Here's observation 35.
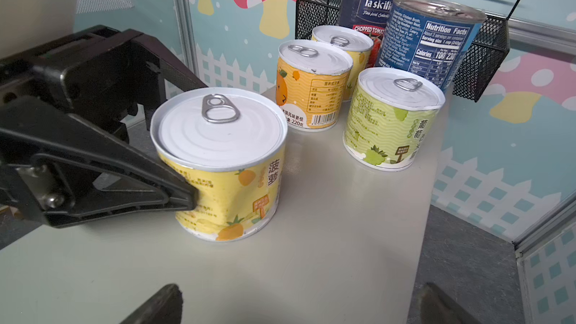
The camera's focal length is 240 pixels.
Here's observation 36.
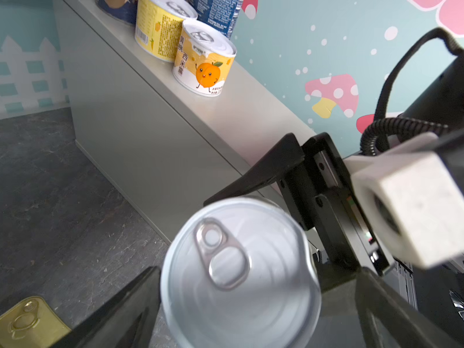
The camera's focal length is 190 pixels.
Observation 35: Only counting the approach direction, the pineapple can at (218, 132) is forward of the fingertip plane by 6.8 cm.
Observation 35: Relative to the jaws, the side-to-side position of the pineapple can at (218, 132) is 4.4 cm to the left.
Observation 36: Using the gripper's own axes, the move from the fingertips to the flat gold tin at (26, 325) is 32.7 cm to the left, 22.4 cm down and 9.7 cm forward.
